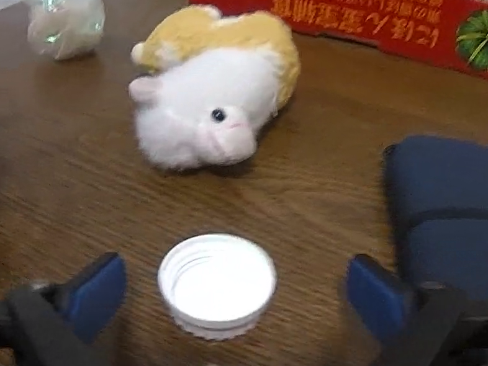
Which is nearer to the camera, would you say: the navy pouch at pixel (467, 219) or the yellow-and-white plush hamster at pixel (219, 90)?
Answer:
The navy pouch.
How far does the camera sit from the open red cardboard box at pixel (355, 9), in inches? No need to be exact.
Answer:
15 inches.
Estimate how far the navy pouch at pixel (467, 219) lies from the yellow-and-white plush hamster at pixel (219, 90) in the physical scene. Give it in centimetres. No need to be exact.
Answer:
13 centimetres.
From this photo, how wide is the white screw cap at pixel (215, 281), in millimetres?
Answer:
42 millimetres.
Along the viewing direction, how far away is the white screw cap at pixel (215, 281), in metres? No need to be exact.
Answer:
0.16 metres.
